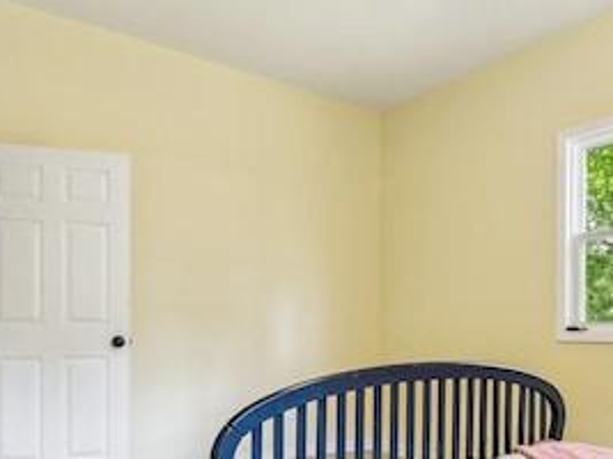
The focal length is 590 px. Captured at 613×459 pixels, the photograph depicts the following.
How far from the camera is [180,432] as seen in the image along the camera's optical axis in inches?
149

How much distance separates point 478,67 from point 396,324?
1.89 m

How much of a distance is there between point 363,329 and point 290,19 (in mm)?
2239

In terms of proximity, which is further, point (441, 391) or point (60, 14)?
point (60, 14)

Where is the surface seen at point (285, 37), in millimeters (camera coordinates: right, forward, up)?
(-86, 3784, 1096)

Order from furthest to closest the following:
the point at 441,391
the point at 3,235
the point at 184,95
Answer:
the point at 184,95 → the point at 3,235 → the point at 441,391

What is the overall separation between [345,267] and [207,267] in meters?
1.09

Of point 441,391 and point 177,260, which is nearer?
point 441,391

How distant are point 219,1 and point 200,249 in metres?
1.47

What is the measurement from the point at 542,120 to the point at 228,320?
236 cm

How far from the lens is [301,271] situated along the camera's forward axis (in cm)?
436

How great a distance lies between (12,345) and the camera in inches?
131

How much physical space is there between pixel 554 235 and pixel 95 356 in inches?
107

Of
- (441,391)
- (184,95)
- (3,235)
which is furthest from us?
(184,95)

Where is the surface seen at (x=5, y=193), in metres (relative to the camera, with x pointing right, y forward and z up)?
(-1.57, 3.42, 0.14)

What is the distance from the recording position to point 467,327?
3.75m

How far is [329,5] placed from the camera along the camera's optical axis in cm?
338

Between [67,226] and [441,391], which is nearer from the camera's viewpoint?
[441,391]

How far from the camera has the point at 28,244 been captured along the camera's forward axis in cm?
344

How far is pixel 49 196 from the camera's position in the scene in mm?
3496

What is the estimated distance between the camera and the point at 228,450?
142 cm

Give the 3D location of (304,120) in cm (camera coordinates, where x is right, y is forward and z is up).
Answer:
(2, 453, 75)

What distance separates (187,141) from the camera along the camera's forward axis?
406 centimetres
